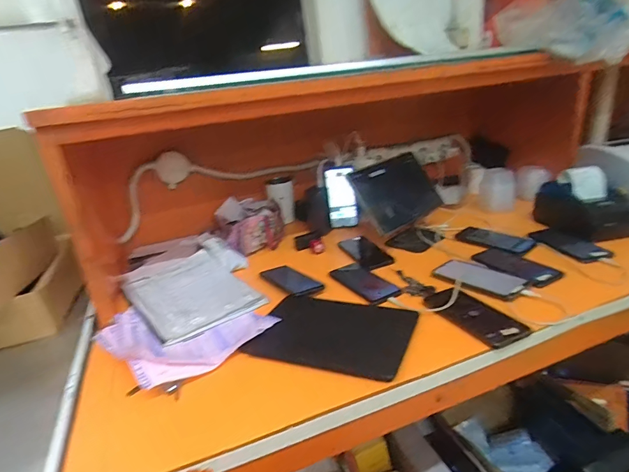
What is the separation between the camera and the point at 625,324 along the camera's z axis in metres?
0.734

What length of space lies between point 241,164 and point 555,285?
1.051 meters

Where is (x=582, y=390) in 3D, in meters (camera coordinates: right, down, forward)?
(0.715, 0.412, 1.078)

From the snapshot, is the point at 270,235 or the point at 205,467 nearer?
the point at 205,467

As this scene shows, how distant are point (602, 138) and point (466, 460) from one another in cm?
147.6

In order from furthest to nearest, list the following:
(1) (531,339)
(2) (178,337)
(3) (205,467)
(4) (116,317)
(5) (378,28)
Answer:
(5) (378,28)
(4) (116,317)
(2) (178,337)
(1) (531,339)
(3) (205,467)

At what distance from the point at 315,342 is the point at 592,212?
667mm

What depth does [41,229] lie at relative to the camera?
0.792m

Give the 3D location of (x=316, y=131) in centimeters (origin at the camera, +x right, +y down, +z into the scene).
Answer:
(0.7, -33.8, 130.0)

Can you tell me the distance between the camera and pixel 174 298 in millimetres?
823

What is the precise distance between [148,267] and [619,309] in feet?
3.171

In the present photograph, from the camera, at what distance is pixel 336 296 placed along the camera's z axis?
0.791 m

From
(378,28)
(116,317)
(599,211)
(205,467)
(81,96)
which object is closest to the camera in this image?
(205,467)

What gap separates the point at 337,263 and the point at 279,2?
0.888 meters

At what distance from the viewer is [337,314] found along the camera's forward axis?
78.7cm

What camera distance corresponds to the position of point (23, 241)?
0.732 metres

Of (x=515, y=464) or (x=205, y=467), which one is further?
(x=515, y=464)

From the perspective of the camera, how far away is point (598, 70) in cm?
95.8

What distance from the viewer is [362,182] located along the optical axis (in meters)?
1.194

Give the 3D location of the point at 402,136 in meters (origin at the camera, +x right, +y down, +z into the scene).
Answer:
(0.300, -0.339, 1.379)

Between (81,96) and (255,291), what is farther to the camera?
(81,96)

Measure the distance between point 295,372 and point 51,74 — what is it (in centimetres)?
91.6

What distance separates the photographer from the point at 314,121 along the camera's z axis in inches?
50.40
